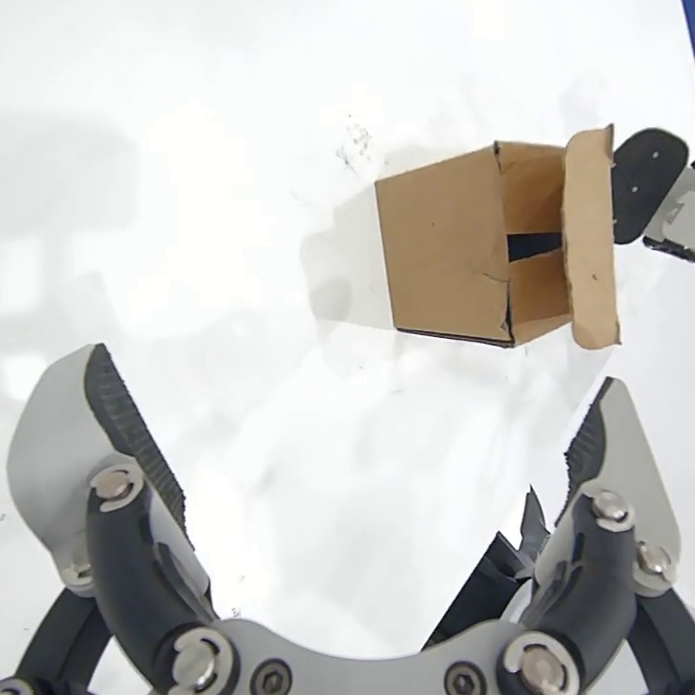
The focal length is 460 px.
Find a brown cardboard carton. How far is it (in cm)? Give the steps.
Pixel: (498, 239)
Endpoints: (493, 144), (499, 344)
Size in pixels = sqrt((499 - 493)**2 + (344 - 144)**2) = 200 px
Actual size ~ 8.3 cm
Distance from the camera = focal length * actual size / size in pixels = 460 * 8.3 / 200 = 19.1 cm
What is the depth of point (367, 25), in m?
0.221
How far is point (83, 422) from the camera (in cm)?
9.2
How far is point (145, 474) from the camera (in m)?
0.090
